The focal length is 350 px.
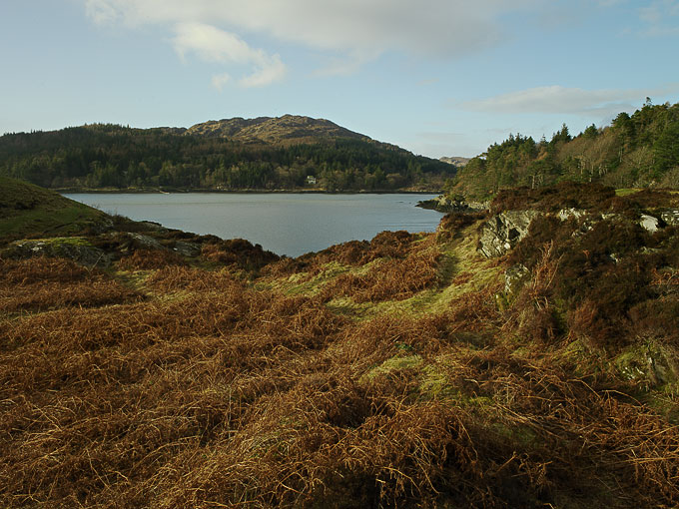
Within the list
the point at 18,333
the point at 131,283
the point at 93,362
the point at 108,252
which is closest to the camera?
the point at 93,362

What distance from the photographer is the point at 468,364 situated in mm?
5406

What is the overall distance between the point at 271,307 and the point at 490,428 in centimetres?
669

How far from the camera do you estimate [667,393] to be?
14.8ft

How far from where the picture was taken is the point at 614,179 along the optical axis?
178 feet

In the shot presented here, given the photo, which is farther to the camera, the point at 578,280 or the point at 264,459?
the point at 578,280

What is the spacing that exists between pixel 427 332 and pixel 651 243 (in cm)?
475

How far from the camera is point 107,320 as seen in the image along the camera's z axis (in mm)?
8328

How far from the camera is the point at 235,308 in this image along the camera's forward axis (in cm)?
936

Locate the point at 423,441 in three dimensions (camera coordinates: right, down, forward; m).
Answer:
(0.83, 1.85, 3.43)

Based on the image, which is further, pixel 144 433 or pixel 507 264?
pixel 507 264

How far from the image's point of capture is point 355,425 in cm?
417

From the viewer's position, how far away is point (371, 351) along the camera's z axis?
6598 millimetres

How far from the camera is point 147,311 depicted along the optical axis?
362 inches

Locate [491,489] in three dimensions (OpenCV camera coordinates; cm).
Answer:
(137, 212, 313)

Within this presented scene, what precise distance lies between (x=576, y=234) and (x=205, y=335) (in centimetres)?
914

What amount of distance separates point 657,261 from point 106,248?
20531mm

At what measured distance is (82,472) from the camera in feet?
12.6

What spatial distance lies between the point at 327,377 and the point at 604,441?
344 centimetres

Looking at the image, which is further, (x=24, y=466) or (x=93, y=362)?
(x=93, y=362)

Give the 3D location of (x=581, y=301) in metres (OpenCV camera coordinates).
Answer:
(4.32, 0.85, 6.20)

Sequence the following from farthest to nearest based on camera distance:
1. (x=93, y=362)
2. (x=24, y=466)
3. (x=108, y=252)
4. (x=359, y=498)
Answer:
(x=108, y=252), (x=93, y=362), (x=24, y=466), (x=359, y=498)

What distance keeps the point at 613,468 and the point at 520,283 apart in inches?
189
